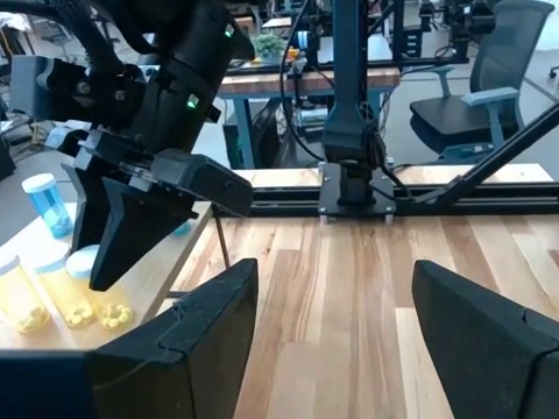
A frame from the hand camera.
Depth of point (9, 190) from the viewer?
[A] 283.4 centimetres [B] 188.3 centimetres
[A] 283.4 centimetres
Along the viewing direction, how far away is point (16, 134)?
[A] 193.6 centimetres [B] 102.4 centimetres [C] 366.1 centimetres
[C] 366.1 centimetres
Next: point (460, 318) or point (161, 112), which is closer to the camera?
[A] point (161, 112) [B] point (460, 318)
[B] point (460, 318)
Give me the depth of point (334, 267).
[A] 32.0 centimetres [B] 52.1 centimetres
[B] 52.1 centimetres
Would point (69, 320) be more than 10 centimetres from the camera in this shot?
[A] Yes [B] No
[A] Yes
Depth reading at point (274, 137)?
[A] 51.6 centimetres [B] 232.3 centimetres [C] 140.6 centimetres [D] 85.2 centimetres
[B] 232.3 centimetres
